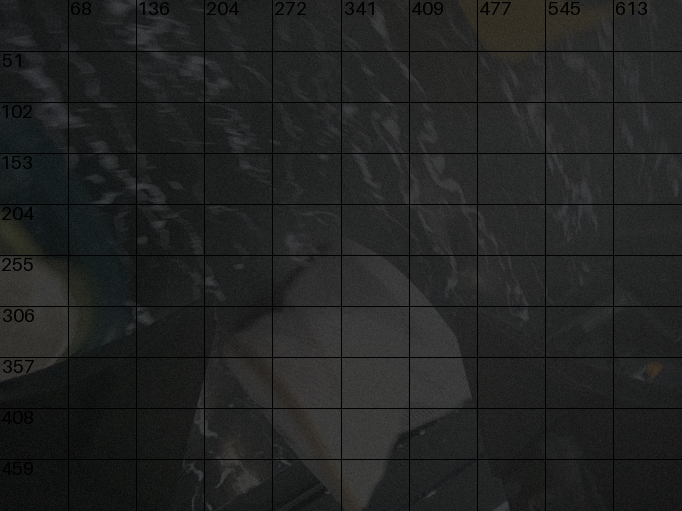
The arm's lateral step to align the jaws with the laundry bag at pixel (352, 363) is 0.8 cm to the right.
